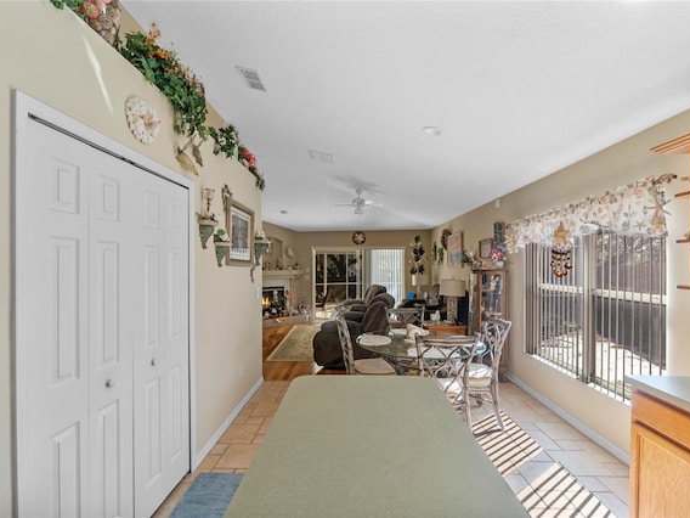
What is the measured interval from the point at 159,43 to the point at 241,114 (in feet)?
3.20

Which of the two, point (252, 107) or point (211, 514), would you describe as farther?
point (252, 107)

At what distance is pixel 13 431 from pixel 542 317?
4.15m

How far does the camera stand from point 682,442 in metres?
1.40

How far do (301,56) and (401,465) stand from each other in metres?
2.06

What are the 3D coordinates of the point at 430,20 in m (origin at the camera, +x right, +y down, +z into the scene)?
(0.38, -1.07, 1.52)

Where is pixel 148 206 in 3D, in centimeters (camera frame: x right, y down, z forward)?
(-109, -29, 188)

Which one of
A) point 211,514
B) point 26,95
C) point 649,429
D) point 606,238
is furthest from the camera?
point 606,238

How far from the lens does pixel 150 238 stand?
1896 mm

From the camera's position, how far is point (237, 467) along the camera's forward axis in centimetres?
246

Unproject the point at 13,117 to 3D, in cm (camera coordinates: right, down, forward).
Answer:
(-106, -45, 109)

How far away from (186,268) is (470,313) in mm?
3859

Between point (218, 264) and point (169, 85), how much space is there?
138 cm

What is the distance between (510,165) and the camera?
3.23 metres

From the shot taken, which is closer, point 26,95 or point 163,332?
point 26,95

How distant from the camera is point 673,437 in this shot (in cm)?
144

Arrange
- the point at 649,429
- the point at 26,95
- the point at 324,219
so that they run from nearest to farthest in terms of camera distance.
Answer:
the point at 26,95, the point at 649,429, the point at 324,219

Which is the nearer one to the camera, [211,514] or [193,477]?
[211,514]

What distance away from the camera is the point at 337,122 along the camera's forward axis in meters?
2.88

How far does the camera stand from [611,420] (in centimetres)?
259

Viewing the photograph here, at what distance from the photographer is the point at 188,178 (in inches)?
91.8

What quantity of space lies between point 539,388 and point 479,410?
0.78 metres

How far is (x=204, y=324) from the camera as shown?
2.61 meters
